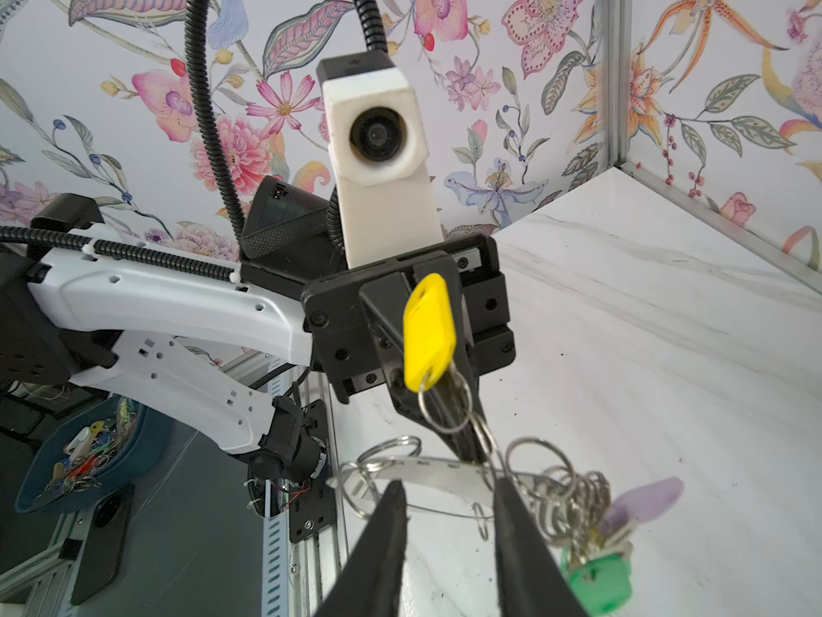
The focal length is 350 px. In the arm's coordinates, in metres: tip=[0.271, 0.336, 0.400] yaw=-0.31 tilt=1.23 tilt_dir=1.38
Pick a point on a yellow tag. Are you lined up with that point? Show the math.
Yellow tag: at (429, 331)
Where the gripper would land if lowered straight down: (559, 609)
Error right in the image ≈ 0.000 m
Error up in the image ≈ 0.041 m
Image right, in the arm's axes = (cos(yaw), sin(yaw)) = (cos(-0.31), sin(-0.31)) = (0.952, -0.305)
Image up, in the arm's axes = (-sin(yaw), cos(yaw)) = (0.305, 0.952)
Move = error right * image right + error up * image up = 0.000 * (0.952, -0.305) + 0.041 * (0.305, 0.952) = (0.013, 0.039) m
Target = tip + move = (0.271, 0.336) + (0.013, 0.039) = (0.284, 0.375) m
Distance to move = sqrt(0.013^2 + 0.039^2) = 0.041 m
Lined up (within 0.02 m)? 0.041 >= 0.02, so no
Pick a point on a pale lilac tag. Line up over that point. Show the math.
Pale lilac tag: at (646, 499)
Where the gripper would land if lowered straight down: (559, 609)
Error right in the image ≈ 0.115 m
Error up in the image ≈ 0.085 m
Image right, in the arm's axes = (cos(yaw), sin(yaw)) = (cos(-0.31), sin(-0.31)) = (0.952, -0.305)
Image up, in the arm's axes = (-sin(yaw), cos(yaw)) = (0.305, 0.952)
Move = error right * image right + error up * image up = 0.115 * (0.952, -0.305) + 0.085 * (0.305, 0.952) = (0.135, 0.046) m
Target = tip + move = (0.271, 0.336) + (0.135, 0.046) = (0.406, 0.382) m
Distance to move = sqrt(0.135^2 + 0.046^2) = 0.143 m
Lined up already (within 0.02 m)? 0.143 >= 0.02, so no
